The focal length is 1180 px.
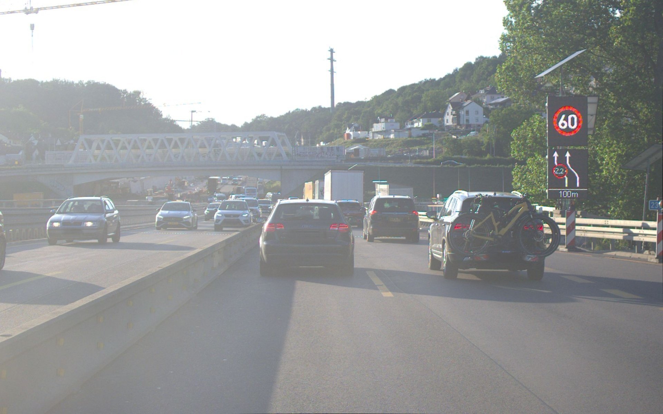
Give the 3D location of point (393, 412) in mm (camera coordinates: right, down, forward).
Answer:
(444, 1441, 8185)

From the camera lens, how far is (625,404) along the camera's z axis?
8.64m

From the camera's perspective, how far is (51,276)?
2112cm

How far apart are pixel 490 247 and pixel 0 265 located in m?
10.6

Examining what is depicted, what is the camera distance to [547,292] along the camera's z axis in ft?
61.6

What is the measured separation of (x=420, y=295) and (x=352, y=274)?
3.17 metres

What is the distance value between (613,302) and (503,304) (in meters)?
1.82

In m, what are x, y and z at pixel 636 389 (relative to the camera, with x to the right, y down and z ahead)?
(2.47, 1.49, 9.50)

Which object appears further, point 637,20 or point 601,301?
point 637,20

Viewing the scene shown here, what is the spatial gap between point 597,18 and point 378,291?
58663 millimetres

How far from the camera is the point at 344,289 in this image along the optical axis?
61.7 ft

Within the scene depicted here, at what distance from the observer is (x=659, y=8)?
216ft

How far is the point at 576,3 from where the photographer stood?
76195 millimetres

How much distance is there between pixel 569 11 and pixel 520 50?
399cm

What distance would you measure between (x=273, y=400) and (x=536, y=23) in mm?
66816

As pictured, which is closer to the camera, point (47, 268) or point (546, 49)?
point (47, 268)

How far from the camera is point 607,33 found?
7428cm

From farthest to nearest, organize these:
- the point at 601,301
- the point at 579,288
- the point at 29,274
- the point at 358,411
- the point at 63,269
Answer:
the point at 63,269, the point at 29,274, the point at 579,288, the point at 601,301, the point at 358,411

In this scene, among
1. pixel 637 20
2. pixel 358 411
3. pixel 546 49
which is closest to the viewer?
pixel 358 411

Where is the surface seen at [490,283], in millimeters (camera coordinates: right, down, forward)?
(2790, 1383, 20451)

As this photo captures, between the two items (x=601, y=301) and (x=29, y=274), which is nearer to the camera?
(x=601, y=301)

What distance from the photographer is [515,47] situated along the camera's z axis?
77.5 meters

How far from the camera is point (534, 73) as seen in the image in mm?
77095
